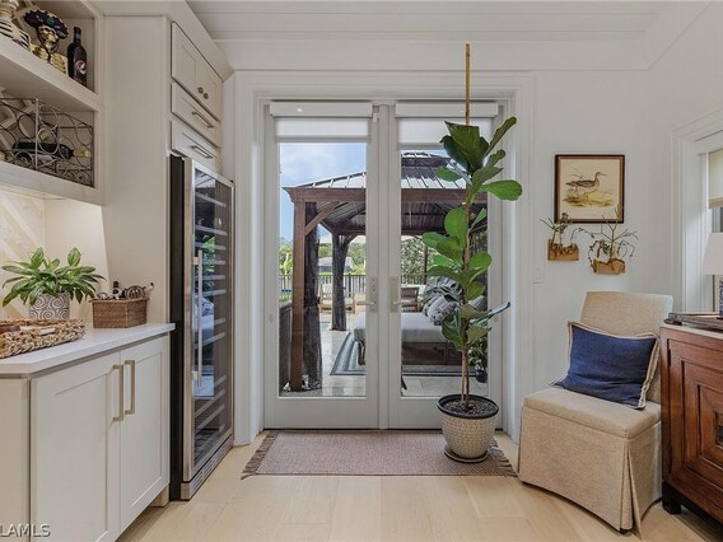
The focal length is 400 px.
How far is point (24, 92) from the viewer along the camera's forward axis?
1.84m

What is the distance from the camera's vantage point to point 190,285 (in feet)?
6.83

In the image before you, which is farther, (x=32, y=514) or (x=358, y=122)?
(x=358, y=122)

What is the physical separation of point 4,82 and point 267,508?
2.33m

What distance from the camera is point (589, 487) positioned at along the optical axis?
1951mm

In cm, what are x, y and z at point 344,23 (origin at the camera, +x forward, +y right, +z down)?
(265, -11, -165)

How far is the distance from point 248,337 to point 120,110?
155cm

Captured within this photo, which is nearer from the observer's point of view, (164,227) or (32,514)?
(32,514)

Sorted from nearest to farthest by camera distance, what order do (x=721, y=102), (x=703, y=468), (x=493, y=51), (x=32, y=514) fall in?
(x=32, y=514), (x=703, y=468), (x=721, y=102), (x=493, y=51)

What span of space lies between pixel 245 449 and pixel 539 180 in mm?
2758

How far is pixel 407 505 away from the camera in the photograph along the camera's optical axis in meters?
2.06

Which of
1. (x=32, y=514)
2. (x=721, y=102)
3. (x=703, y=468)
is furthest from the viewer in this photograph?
(x=721, y=102)

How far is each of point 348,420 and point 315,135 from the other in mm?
2173

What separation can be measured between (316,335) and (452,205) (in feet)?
4.76

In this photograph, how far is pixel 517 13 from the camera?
2.52 metres

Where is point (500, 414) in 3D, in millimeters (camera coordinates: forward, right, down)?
(2996, 1057, 1083)

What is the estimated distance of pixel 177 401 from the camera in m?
2.09

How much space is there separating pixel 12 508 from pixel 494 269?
2.86m

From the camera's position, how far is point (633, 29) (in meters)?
2.65

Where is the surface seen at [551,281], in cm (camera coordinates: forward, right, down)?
(279, 135, 8)

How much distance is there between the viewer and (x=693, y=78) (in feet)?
7.64

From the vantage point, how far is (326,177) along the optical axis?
3056mm

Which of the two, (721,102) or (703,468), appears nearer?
(703,468)
